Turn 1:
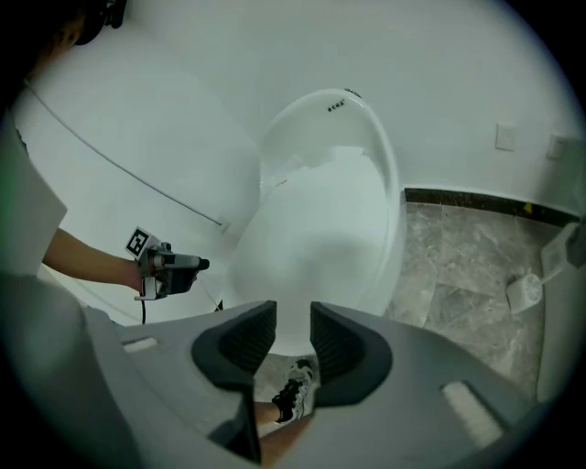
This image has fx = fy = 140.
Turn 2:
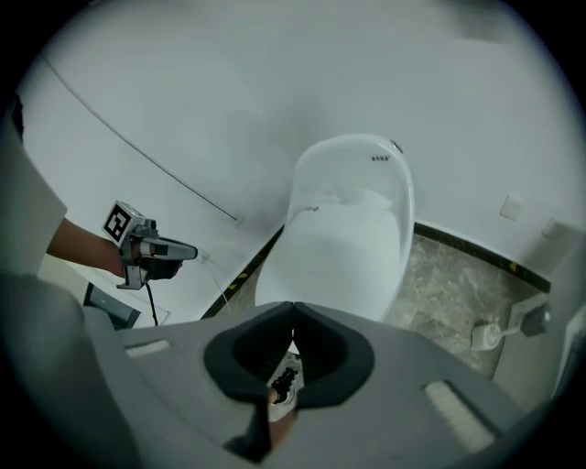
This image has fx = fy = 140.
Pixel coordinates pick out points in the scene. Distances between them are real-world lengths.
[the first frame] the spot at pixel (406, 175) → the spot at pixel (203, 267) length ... 34 in
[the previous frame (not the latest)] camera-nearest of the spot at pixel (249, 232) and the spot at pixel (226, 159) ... the spot at pixel (249, 232)
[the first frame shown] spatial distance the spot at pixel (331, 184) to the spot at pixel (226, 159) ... 33 in
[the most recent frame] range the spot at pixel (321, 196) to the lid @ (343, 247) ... 9 in
